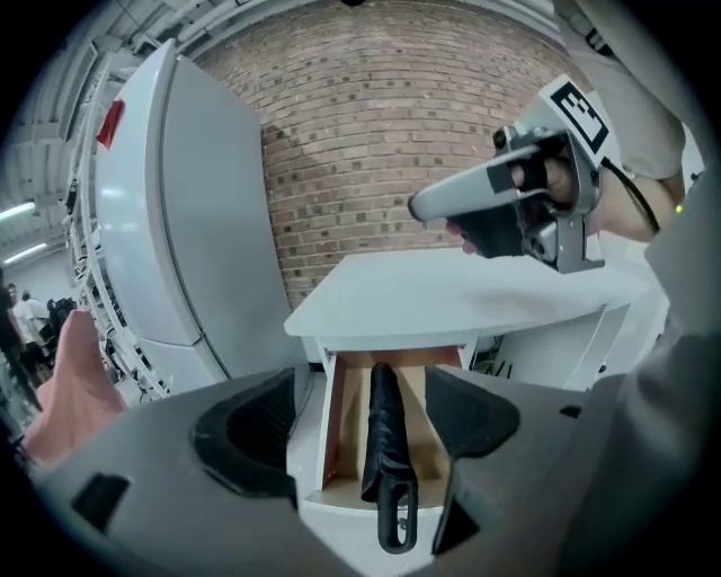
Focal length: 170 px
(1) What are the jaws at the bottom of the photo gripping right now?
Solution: Nothing, they look open
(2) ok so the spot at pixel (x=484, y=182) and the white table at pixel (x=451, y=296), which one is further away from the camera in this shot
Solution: white table at pixel (x=451, y=296)
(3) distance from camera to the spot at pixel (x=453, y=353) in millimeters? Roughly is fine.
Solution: 345
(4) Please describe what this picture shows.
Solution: A gripper's open jaws are above an open drawer with a folded black umbrella in it, under a white table by a brick wall, while a person holds another handheld gripper nearby.
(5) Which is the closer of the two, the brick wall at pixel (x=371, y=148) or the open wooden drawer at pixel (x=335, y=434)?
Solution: open wooden drawer
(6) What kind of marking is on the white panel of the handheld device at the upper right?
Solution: A black and white square marker
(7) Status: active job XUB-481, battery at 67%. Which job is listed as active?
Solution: XUB-481
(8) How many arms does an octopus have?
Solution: An octopus has eight arms.
